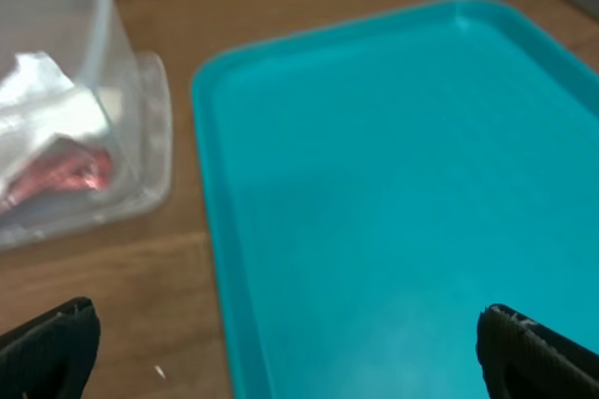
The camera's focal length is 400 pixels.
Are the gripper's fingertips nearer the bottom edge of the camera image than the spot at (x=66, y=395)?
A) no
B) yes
A)
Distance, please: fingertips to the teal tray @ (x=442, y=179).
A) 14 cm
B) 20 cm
B)
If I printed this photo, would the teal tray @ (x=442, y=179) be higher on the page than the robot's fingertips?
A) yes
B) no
A)
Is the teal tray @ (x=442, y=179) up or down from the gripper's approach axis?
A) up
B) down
B)
